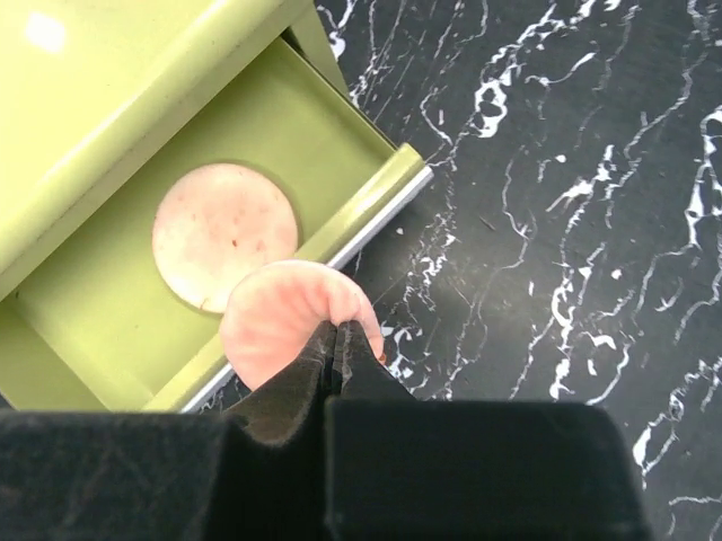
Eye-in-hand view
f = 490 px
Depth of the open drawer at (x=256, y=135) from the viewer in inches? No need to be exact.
11 in
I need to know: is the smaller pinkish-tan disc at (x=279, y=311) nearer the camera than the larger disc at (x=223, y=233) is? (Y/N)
Y
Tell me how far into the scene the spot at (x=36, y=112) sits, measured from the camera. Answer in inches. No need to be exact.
8 in
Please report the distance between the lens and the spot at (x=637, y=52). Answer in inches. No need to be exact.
14 in
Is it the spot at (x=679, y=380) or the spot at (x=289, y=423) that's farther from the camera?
the spot at (x=679, y=380)
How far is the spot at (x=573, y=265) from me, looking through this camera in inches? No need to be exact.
14 in
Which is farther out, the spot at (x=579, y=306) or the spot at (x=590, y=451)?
the spot at (x=579, y=306)
